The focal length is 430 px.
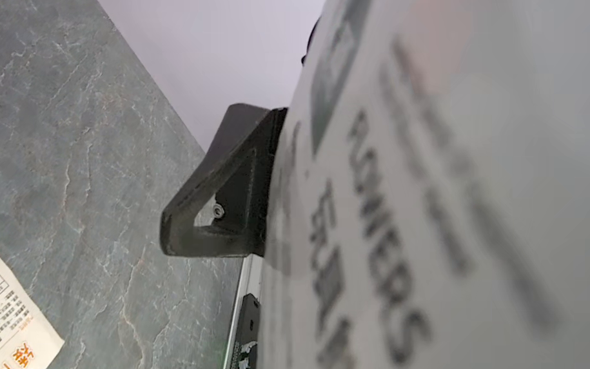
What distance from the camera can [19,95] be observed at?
0.350m

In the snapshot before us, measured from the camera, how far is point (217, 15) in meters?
0.593

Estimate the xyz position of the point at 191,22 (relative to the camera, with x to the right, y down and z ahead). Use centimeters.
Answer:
(-14.4, -20.6, 59.3)

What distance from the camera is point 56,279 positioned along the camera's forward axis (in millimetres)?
310

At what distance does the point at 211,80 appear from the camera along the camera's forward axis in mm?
634

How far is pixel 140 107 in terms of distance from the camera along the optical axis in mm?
519

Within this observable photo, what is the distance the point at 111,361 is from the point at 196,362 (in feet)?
0.357

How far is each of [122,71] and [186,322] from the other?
0.291m

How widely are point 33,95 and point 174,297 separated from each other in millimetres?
220

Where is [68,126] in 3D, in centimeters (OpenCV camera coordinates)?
(-21.2, -5.0, 38.7)

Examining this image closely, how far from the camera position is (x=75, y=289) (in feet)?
1.054

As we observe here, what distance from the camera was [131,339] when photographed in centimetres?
35.4

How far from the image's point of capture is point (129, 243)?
1.305 feet

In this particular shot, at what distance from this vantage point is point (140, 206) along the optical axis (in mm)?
439

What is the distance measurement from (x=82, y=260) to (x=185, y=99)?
353 mm

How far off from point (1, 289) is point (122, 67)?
1.052 feet

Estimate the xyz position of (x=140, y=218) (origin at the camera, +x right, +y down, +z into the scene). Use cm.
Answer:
(-15.9, 3.3, 43.1)

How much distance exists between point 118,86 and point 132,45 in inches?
5.28
